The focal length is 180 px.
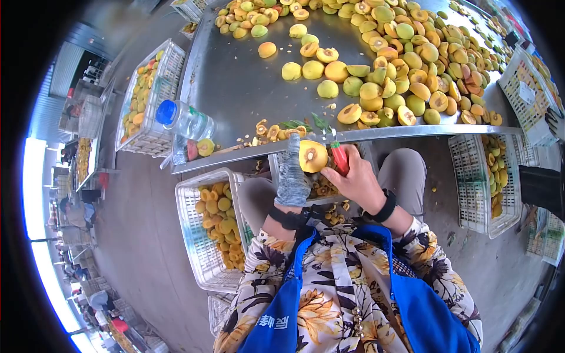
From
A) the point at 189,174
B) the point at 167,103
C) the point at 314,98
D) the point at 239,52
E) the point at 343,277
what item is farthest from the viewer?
the point at 189,174

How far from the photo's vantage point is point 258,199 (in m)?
0.428

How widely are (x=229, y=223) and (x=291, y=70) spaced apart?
2.240 feet

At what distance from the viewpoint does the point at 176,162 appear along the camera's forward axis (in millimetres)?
494

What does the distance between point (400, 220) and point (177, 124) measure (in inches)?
26.56

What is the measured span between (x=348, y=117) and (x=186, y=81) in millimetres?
639

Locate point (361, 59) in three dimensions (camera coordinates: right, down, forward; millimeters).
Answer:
(204, -403, 467)

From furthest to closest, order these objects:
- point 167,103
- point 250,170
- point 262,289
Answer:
point 250,170
point 167,103
point 262,289

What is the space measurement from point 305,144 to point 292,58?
1.269 feet

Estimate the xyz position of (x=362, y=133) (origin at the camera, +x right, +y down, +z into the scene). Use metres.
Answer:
(0.147, -0.115, 0.395)

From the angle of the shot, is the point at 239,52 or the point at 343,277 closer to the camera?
the point at 343,277

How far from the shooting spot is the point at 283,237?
330 mm

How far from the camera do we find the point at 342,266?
26.5cm

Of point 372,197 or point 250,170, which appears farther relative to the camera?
point 250,170

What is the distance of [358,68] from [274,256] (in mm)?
503

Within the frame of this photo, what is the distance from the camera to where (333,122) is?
46.2cm

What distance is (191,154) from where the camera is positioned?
19.34 inches

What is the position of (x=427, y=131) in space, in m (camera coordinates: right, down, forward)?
(0.326, -0.130, 0.363)

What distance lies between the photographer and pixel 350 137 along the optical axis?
40.2cm

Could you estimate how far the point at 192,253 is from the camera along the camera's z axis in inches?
27.28

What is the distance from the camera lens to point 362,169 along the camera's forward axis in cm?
28.5

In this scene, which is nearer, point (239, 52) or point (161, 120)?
point (161, 120)

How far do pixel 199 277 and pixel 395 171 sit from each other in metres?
0.912
